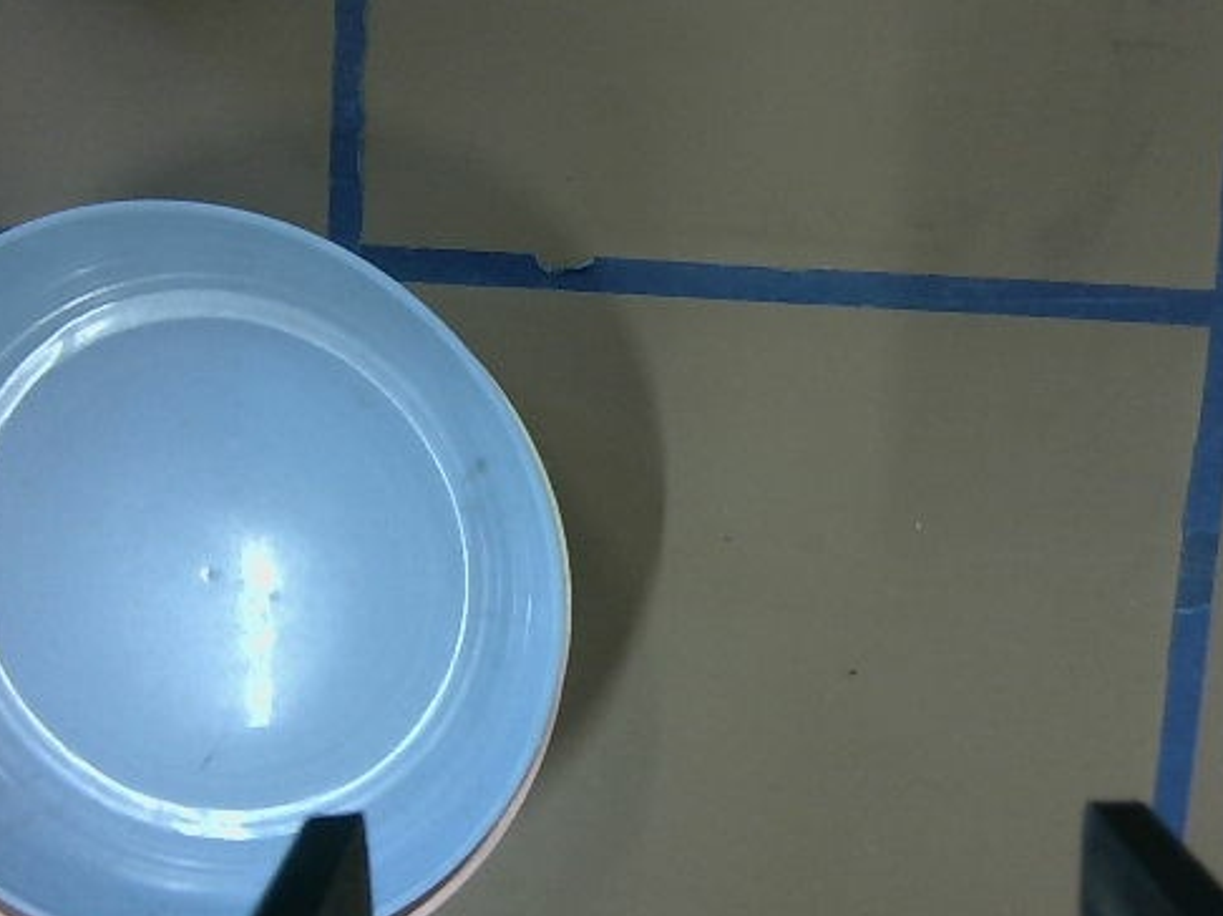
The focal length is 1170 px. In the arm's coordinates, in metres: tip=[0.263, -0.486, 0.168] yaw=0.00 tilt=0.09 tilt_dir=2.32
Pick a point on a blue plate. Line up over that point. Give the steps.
Blue plate: pixel (192, 544)
Spot straight below the gripper: (715, 586)
Offset right in the image ≈ -0.149 m
Offset up in the image ≈ 0.016 m
Image right, in the arm's axes = (cos(yaw), sin(yaw)) = (cos(0.00), sin(0.00)) = (1.000, 0.000)
Image up, in the arm's axes = (-sin(yaw), cos(yaw)) = (0.000, 1.000)
Move = offset right × image right + offset up × image up = -0.149 × (1.000, 0.000) + 0.016 × (0.000, 1.000) = (-0.149, 0.016) m
Goal = tip + move = (0.263, -0.486) + (-0.149, 0.016) = (0.114, -0.470) m
Length of the move = √((-0.149)² + 0.016²) = 0.150 m
Lined up already (within 0.02 m)? 0.150 ≥ 0.02, so no
